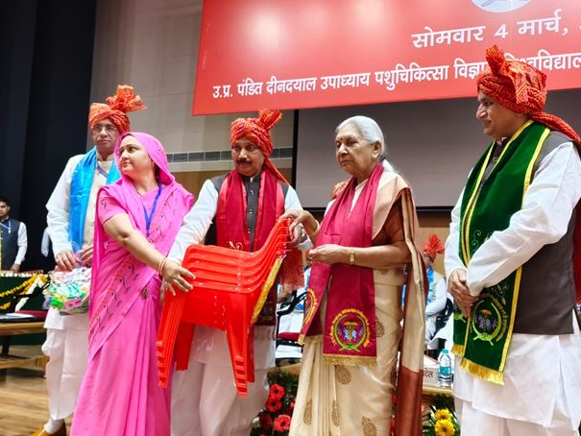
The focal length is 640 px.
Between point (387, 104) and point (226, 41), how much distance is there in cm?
178

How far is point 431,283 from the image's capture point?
6.08 m

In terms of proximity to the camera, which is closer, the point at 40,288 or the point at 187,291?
the point at 187,291

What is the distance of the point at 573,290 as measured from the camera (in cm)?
190

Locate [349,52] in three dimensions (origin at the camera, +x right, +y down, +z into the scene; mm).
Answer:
(531, -1501, 5803)

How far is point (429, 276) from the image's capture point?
19.8 feet

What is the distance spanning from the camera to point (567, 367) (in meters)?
1.85

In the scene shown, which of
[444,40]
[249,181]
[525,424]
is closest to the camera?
[525,424]

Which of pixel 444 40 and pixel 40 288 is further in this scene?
pixel 40 288

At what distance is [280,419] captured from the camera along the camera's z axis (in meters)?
2.85

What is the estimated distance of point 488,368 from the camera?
74.6 inches

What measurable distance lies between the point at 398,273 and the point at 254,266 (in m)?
0.55

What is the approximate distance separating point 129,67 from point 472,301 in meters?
7.63

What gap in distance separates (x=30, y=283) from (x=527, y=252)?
19.6 feet

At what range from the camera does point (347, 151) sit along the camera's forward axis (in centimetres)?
245

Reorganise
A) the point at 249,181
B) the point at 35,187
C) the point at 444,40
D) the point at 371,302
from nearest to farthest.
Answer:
1. the point at 371,302
2. the point at 249,181
3. the point at 444,40
4. the point at 35,187

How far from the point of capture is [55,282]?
2990mm

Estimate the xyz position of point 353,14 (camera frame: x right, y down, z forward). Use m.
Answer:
(0.58, -1.85, 5.82)

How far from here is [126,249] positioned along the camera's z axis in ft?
8.81

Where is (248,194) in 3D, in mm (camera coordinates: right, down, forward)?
(-185, -103, 2820)

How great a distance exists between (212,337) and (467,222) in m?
1.22

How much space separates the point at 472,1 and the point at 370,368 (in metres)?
3.96

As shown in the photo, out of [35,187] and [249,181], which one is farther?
[35,187]
